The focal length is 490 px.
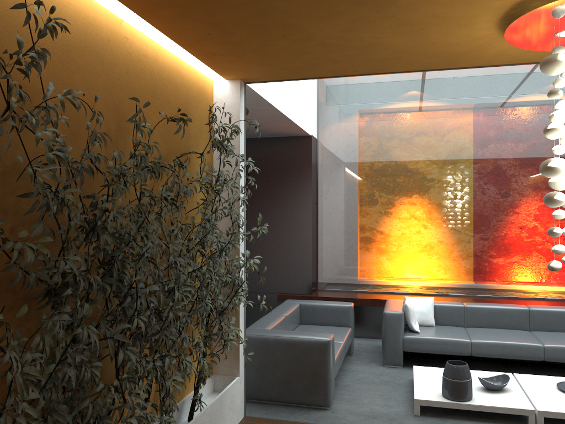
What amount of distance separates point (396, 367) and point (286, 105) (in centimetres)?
339

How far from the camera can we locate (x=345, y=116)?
25.3 ft

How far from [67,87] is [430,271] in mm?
6115

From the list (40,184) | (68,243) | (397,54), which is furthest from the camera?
(397,54)

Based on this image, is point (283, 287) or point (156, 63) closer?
point (156, 63)

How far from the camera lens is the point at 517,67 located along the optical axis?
709 cm

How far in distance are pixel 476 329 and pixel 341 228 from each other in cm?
251

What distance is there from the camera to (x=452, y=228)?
24.0 ft

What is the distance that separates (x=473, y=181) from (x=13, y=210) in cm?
650

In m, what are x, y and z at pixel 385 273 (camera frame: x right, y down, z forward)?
(1.59, 0.94, 7.55)

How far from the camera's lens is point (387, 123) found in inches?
297

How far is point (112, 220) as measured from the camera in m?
2.29

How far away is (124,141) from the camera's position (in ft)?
9.79

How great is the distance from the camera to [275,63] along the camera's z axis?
12.6ft

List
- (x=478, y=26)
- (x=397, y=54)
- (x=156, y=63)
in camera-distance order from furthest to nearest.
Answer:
(x=397, y=54), (x=156, y=63), (x=478, y=26)

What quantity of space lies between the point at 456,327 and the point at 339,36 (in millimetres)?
4365

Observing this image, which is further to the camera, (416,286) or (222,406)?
(416,286)

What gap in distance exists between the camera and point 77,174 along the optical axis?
213 centimetres

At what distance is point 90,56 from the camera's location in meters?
2.66

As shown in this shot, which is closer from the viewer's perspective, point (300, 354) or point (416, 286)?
point (300, 354)

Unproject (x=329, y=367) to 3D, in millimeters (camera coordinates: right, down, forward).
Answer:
(433, 1442, 4542)

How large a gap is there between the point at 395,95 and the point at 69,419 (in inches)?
258

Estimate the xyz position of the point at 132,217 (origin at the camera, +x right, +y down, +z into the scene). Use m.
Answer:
(-0.77, 0.03, 2.50)
